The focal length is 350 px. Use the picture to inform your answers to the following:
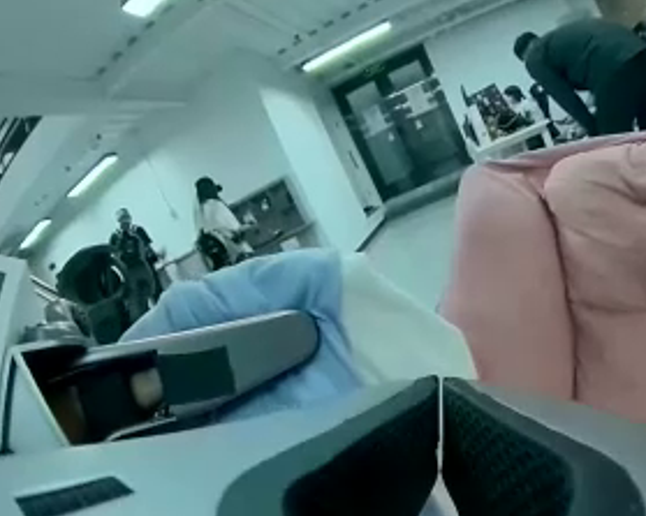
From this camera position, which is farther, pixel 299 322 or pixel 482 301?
pixel 482 301

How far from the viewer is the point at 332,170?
15.286 feet

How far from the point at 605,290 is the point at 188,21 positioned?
3.306 m

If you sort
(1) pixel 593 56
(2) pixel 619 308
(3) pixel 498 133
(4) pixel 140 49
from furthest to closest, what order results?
(4) pixel 140 49 → (3) pixel 498 133 → (1) pixel 593 56 → (2) pixel 619 308

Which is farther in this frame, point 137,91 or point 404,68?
point 404,68

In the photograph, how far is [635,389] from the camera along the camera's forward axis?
0.285 metres

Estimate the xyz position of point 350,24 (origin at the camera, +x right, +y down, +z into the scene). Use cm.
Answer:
(18.3, -289.5, 387.4)

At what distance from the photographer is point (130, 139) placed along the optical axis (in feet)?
14.714

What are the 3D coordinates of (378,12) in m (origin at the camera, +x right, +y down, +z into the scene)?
(0.505, -3.004, 3.702)

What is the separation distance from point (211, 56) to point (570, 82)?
380.4cm

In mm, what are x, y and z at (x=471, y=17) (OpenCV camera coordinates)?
(1799, -3268, 3754)

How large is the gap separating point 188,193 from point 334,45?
8.285 ft

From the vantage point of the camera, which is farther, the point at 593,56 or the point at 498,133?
the point at 498,133

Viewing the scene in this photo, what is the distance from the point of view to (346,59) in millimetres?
4430

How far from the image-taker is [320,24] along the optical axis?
12.769 feet

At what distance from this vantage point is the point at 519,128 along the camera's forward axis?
2.182 metres

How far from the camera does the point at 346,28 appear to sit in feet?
12.849

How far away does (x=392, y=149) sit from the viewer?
4.642 m

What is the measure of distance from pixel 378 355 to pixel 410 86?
488.1 cm

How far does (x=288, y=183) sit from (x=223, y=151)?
2.924ft

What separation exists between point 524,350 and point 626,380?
0.129 meters

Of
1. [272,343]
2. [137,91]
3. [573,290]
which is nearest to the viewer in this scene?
[272,343]

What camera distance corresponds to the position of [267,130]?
3.882 m
